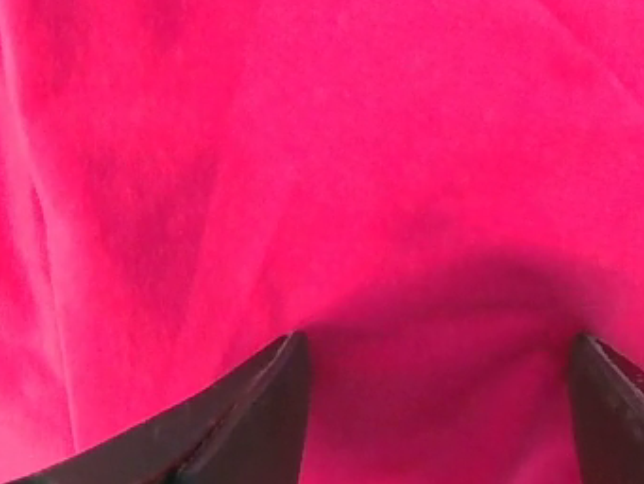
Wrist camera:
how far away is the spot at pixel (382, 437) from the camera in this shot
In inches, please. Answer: The depth is 6.3 inches.
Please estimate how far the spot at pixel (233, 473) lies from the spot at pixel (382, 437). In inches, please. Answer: Around 2.7 inches.
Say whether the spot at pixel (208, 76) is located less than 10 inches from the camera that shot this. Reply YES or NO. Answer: YES.
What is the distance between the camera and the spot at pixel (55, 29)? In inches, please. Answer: Depth: 5.7 inches.
